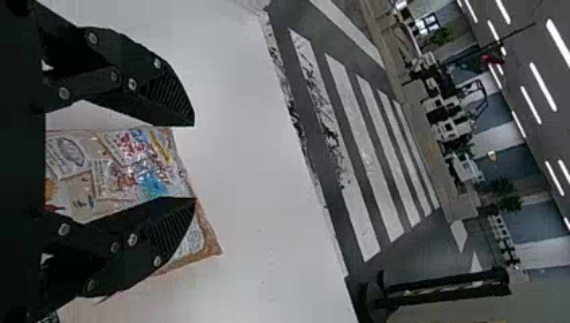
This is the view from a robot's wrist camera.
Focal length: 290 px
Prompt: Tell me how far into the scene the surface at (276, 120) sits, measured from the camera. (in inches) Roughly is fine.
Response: Around 24 in.

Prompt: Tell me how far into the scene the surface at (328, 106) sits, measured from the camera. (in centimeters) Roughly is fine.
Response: I'd estimate 292 cm.

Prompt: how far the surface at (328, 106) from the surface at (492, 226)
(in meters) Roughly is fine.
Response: Roughly 12.73 m in a straight line.

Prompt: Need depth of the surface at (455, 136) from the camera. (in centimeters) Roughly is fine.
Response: Depth: 827 cm.

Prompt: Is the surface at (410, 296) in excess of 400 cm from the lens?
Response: No

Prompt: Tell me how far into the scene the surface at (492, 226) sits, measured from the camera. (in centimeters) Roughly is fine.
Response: Around 1214 cm.

